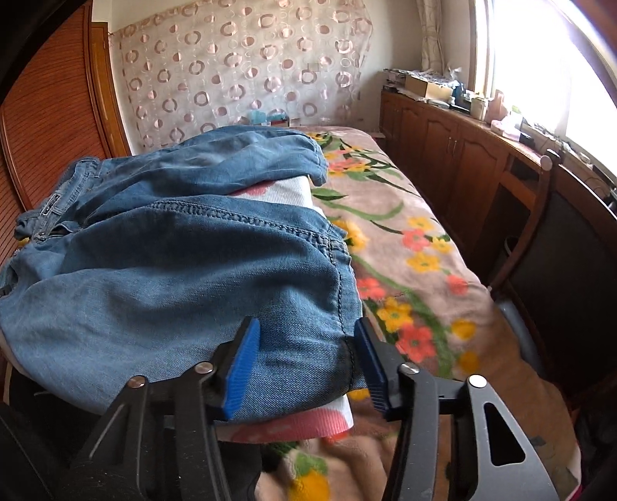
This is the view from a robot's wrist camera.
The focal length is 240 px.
Report the depth value at point (262, 71). A rough figure will do.
=> It's roughly 1505 mm from the lens.
Which is closer to where the photo was taken from, point (190, 114) or the wooden cabinet seen at (454, 153)?
=> The wooden cabinet seen at (454, 153).
From this vantage point, how far off is the floral blanket seen at (417, 278)? A rough figure will do.
=> The depth is 413 mm.
Identify whichever of the pants seen at (173, 269) and point (464, 93) lies farther from the camera.
=> The more distant is point (464, 93).
Tell which is farther away: point (323, 283) or point (493, 170).
=> Point (493, 170) is the more distant one.
